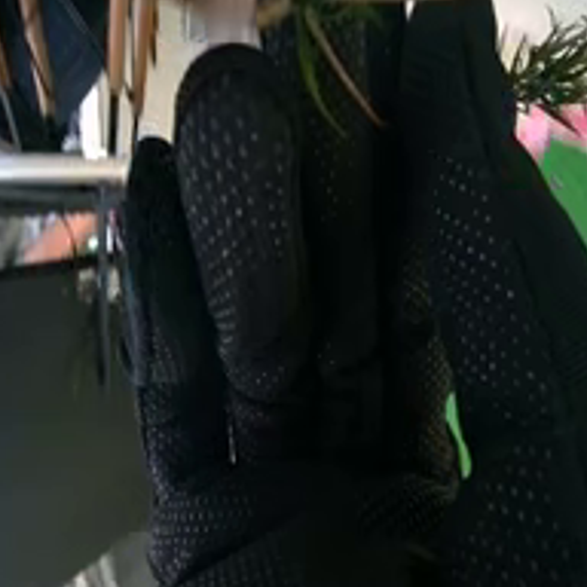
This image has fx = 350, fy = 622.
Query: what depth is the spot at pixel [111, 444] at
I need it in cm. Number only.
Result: 71.2
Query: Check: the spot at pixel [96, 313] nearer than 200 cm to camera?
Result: yes
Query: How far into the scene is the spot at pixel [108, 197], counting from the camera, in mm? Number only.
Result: 669
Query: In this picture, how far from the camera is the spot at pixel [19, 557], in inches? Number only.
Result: 24.3
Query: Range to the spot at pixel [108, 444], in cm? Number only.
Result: 70.7
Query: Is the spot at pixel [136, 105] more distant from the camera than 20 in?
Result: yes
